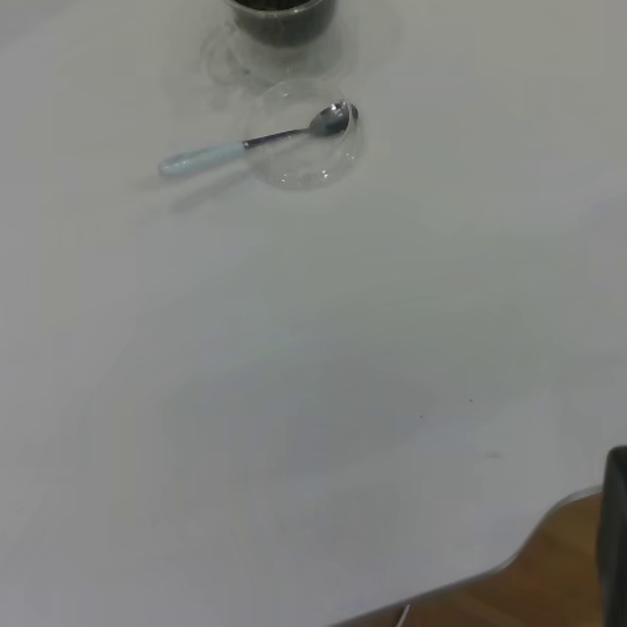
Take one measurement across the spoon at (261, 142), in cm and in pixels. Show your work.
Actual size ≈ 14.9 cm
Opposite edges: (161, 175), (358, 111)
Size in the image = sqrt((358 - 161)^2 + (175 - 111)^2) = 207 px
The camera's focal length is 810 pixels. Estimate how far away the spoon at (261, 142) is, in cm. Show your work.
Distance from the camera = focal length * actual size / size in the image = 810 * 14.9 / 207 = 58.3 cm
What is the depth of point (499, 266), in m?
0.536
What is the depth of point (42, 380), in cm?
52.1
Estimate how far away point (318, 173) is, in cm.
57.7
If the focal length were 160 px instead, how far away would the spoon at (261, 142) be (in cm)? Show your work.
Distance from the camera = focal length * actual size / size in the image = 160 * 14.9 / 207 = 11.5 cm
